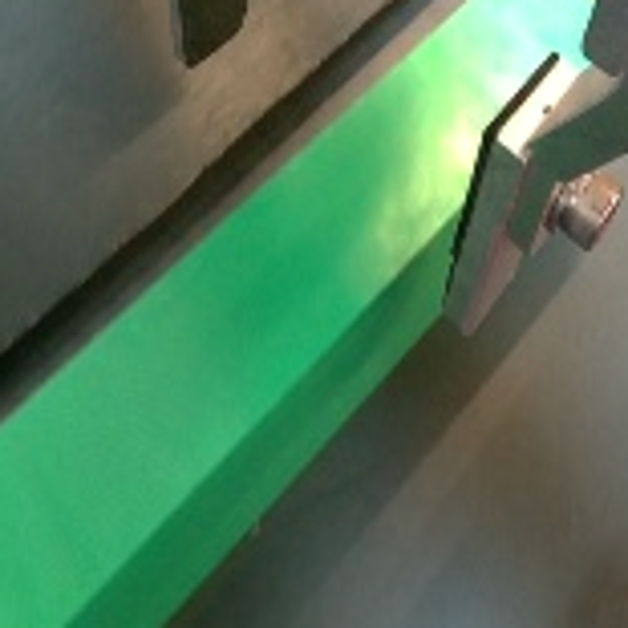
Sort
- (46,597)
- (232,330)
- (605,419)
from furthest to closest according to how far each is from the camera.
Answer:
1. (605,419)
2. (232,330)
3. (46,597)

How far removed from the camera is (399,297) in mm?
155

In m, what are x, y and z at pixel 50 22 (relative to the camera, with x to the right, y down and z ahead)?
(-0.075, -0.063, 0.175)

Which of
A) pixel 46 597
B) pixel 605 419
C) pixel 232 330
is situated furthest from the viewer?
pixel 605 419

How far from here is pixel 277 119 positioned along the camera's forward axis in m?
0.22

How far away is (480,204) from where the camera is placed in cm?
12.6

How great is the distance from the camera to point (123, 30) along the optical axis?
0.18 metres

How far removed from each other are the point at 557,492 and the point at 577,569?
0.57 inches

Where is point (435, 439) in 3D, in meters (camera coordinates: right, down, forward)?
(0.032, 0.025, 0.170)

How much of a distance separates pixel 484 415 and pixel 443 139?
0.184ft

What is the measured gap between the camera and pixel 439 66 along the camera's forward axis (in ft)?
0.57

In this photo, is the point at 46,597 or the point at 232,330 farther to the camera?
the point at 232,330

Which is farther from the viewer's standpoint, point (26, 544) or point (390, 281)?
point (390, 281)

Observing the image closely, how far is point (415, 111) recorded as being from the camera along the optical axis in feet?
0.55

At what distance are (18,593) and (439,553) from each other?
0.10 metres

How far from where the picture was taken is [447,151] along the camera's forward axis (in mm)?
161

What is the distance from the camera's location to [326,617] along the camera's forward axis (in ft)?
0.50

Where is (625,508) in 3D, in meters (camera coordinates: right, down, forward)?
(0.077, 0.036, 0.162)

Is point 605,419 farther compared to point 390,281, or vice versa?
point 605,419

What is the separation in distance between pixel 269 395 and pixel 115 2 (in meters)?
0.11

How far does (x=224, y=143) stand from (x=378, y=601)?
0.370 ft

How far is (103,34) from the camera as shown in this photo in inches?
7.16

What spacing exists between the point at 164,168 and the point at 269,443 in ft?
0.27
